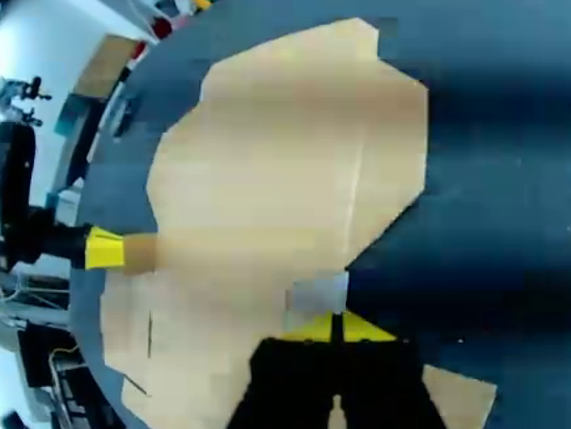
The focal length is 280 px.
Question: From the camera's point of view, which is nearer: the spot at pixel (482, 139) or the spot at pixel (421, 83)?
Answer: The spot at pixel (482, 139).

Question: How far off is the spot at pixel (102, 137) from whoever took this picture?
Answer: ~53.6 cm.

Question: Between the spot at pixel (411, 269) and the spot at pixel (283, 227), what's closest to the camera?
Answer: The spot at pixel (411, 269).

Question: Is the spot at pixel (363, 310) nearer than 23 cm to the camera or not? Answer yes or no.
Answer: Yes.

